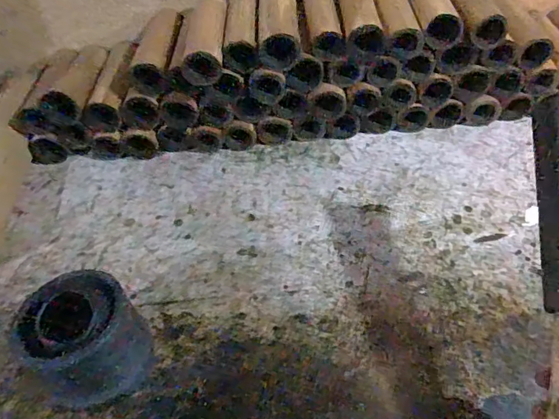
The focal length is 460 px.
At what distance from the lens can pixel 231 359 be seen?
0.516 meters

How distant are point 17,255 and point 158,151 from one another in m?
0.243

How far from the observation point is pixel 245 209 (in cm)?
66.3

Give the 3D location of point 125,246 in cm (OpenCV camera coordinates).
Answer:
(-20.6, 4.9, 64.7)

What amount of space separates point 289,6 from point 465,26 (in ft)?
0.836

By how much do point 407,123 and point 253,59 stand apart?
272mm

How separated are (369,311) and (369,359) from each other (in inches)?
2.18

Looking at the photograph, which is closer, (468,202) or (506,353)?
(506,353)

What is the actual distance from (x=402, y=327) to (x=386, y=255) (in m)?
0.099

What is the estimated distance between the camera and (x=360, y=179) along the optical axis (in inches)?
26.68

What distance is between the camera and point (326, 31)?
614 mm

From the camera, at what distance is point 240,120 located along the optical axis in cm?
71.4

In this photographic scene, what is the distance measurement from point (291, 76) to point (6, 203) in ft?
1.497

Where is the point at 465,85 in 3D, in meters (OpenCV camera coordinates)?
(0.283, -0.189, 0.672)

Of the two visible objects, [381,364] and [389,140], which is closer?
[381,364]

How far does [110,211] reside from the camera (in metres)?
0.693

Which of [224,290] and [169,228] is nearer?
[224,290]

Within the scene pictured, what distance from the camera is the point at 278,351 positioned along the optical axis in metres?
0.519

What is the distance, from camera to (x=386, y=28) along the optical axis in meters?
0.611

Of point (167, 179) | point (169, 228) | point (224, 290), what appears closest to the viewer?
point (224, 290)

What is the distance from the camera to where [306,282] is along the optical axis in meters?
0.574

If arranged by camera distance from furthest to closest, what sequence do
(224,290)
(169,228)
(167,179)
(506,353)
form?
(167,179) > (169,228) > (224,290) > (506,353)

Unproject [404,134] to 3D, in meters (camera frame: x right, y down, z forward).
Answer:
(0.205, -0.123, 0.734)
